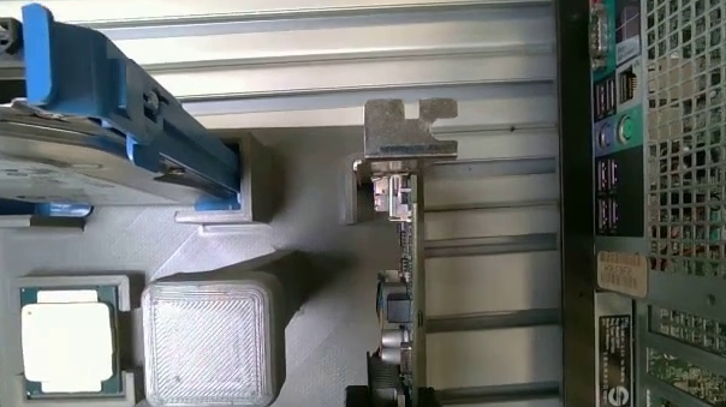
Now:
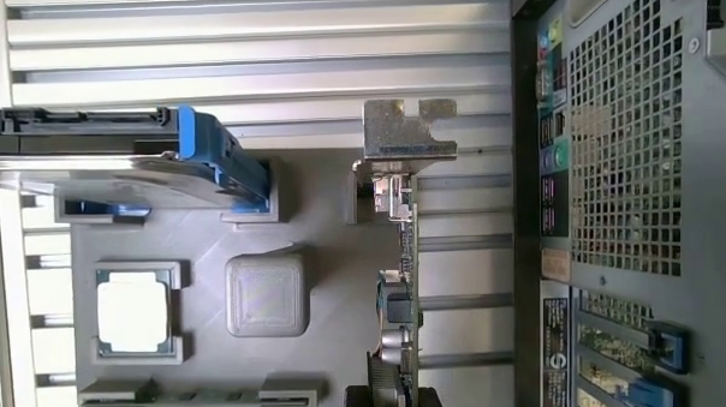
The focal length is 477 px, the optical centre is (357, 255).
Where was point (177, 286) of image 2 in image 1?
[126, 306]
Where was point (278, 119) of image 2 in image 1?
[254, 90]
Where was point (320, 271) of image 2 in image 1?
[312, 282]
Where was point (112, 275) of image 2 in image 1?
[40, 294]
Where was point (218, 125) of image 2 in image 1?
[113, 54]
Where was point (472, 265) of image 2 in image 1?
[504, 274]
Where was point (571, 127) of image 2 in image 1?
[647, 89]
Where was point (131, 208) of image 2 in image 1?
[67, 206]
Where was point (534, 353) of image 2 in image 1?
[587, 385]
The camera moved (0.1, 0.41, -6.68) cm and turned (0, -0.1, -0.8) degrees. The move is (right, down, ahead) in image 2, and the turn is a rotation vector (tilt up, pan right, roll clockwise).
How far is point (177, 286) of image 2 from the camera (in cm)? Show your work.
Match in image 1: (126, 306)
Lens distortion: small
With the camera's turn undone = (126, 306) rotated by (0, 0.1, 0.8) degrees = (126, 303)
Parallax in x = 126 − 177 = -51 px
Pixels from centre = 126 − 357 = -231 px
Depth = (focal length × move right − pixels from centre × move ahead) ÷ parallax = (477 × 0.1 − (-231) × (-6.68)) ÷ (-51) = (47.7 − 1543.08) ÷ (-51) = -1495.38 ÷ (-51) = 29.3 cm
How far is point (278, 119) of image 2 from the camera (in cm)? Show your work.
Match in image 1: (254, 90)
Lens distortion: small
With the camera's turn undone = (254, 90) rotated by (0, 0.1, 0.8) degrees = (257, 89)
Parallax in y = 89 − 119 = -30 px
Pixels from centre = 89 − 255 = -166 px
Depth = (focal length × move down − pixels from centre × move ahead) ÷ parallax = (477 × 0.41 − (-166) × (-6.68)) ÷ (-30) = (195.57 − 1108.88) ÷ (-30) = -913.31 ÷ (-30) = 30.4 cm
